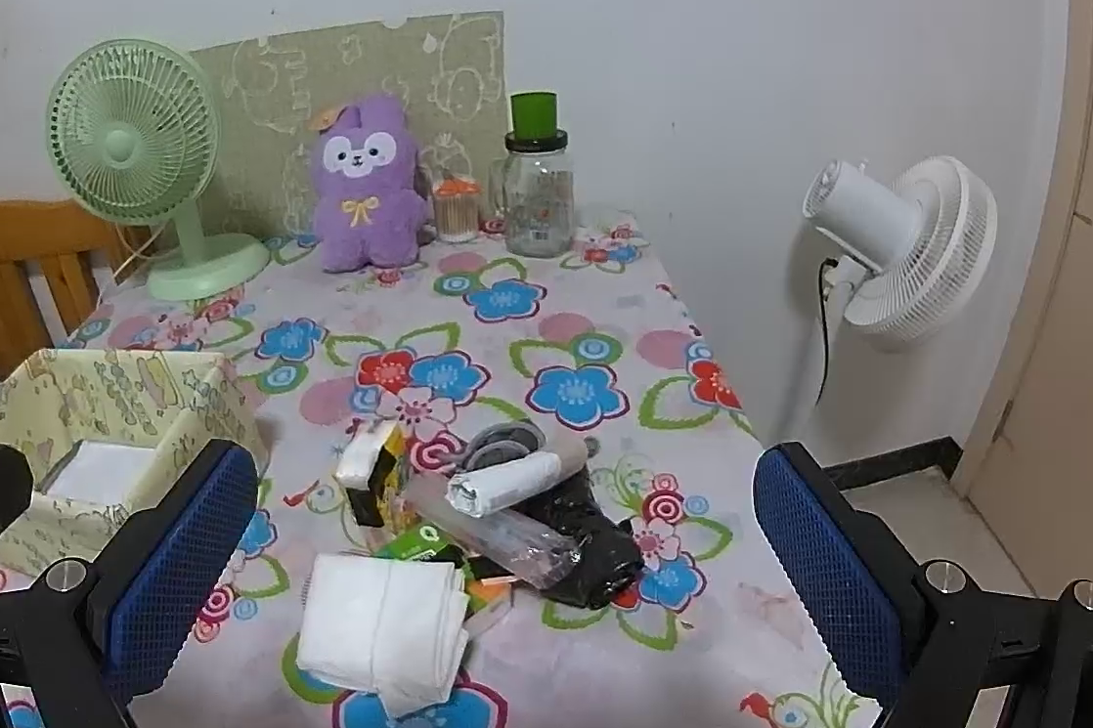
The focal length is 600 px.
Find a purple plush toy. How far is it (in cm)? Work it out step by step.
Pixel: (370, 216)
Opposite edges: (314, 186), (415, 178)
Apparent size = sqrt((415 - 314)^2 + (186 - 178)^2) = 101 px
Actual size: about 12.5 cm
Depth = focal length * actual size / apparent size = 600 * 12.5 / 101 = 74.3 cm
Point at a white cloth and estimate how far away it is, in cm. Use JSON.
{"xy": [380, 621], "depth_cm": 25.0}
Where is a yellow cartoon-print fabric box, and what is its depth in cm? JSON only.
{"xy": [70, 388], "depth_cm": 38.5}
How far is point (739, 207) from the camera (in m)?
0.851
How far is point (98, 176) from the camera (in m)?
0.545
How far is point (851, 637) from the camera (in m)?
0.066
